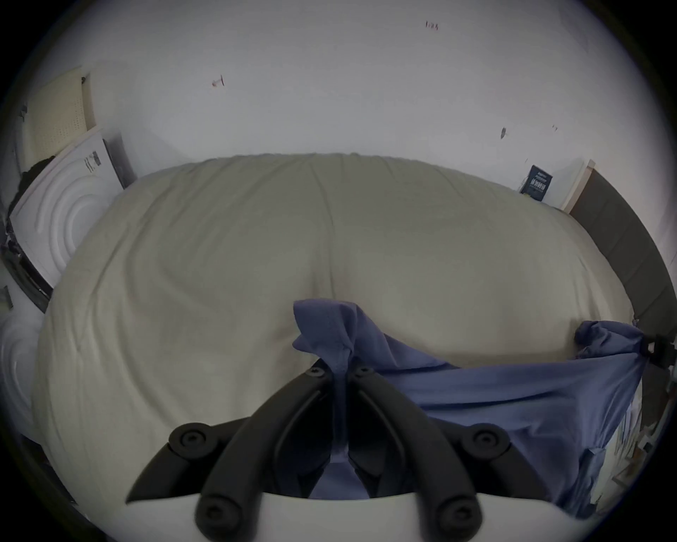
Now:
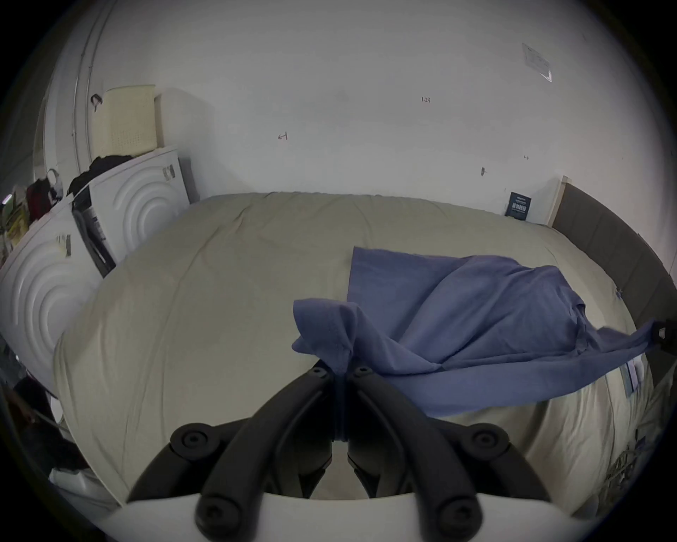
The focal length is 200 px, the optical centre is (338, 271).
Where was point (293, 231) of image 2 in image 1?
[197, 245]
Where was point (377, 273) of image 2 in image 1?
hidden
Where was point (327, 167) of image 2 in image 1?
[279, 117]
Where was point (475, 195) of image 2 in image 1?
[488, 162]
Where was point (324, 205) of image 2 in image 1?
[264, 179]
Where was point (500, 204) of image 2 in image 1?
[517, 177]
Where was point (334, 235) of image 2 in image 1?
[256, 252]
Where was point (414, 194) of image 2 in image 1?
[406, 153]
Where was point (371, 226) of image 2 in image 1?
[330, 223]
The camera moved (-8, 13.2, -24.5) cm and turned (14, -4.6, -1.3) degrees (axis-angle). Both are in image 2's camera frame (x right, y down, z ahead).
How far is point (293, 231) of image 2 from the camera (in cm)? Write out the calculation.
In image 1: (197, 245)
Lens distortion: too large to triangulate
Depth by eye ≈ 53.2 cm
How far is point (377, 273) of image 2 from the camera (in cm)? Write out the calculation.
In image 1: hidden, so can't triangulate
Depth by eye ≈ 36.8 cm
